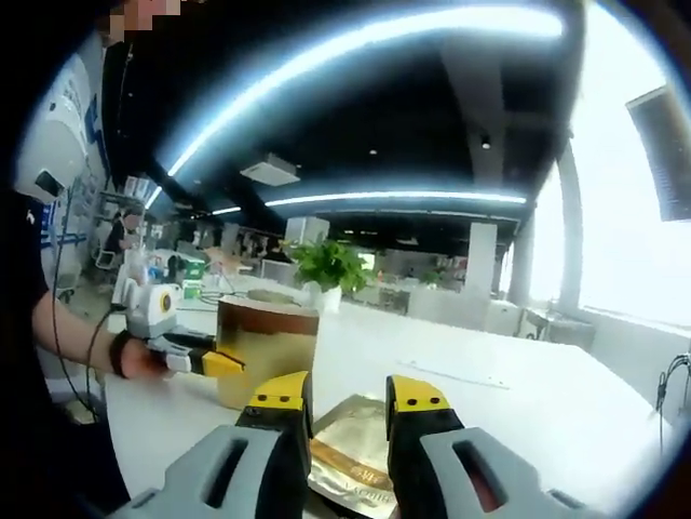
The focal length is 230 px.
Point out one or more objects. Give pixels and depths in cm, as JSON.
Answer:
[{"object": "mask packet", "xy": [348, 449], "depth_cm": 17.2}]

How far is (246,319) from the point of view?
0.763ft

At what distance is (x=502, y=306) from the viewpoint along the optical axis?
235.1 centimetres

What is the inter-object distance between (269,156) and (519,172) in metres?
4.066

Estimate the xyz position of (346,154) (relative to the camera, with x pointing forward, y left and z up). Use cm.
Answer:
(321.2, 17.8, 171.8)

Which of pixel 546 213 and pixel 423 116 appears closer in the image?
pixel 423 116

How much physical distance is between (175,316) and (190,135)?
3997 mm

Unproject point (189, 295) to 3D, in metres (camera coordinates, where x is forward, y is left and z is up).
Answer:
(0.679, 0.626, -0.109)

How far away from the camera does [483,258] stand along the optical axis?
4857 mm

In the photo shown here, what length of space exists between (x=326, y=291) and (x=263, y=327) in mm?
727

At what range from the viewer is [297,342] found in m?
0.249

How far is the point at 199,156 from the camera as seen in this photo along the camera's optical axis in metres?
3.152

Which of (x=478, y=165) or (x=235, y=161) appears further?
(x=235, y=161)

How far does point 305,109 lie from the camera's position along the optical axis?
7.543 feet

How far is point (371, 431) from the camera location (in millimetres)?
202

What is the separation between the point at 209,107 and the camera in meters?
2.013

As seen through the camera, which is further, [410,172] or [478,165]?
[410,172]

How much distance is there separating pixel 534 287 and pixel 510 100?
270.0 centimetres
